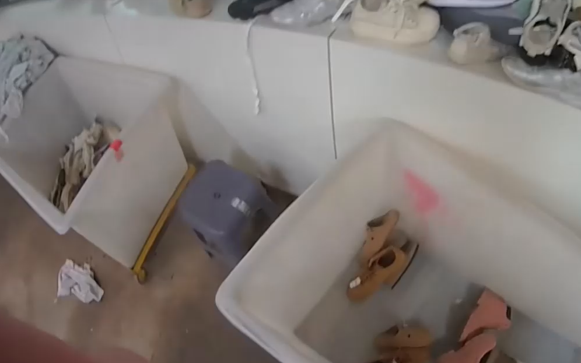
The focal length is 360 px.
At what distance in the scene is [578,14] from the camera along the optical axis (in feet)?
2.06

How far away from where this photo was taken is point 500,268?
1.03 meters

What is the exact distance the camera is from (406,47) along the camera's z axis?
901 mm

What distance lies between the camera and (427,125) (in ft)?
3.34

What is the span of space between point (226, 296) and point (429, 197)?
75.3cm

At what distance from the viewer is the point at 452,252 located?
1180mm

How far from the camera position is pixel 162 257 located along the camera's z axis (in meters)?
1.98

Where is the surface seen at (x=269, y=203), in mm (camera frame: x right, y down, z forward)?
(-100, 102, 1696)

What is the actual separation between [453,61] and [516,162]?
349 mm

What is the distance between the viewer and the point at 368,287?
1.40 meters

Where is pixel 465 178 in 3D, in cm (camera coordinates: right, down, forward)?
(54.3, -1.0, 102.0)

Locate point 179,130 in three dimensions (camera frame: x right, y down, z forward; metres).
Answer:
(-0.630, -0.271, 1.903)

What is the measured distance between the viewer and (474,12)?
832 millimetres

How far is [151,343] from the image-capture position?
5.564 feet
